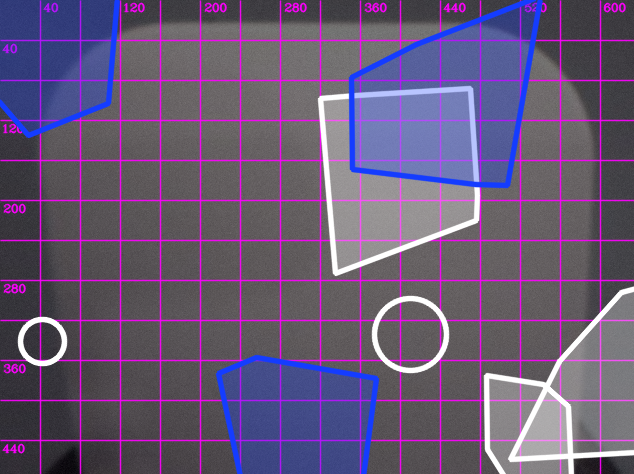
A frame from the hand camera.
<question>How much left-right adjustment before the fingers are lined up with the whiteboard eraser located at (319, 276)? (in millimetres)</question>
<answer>1 millimeter left</answer>
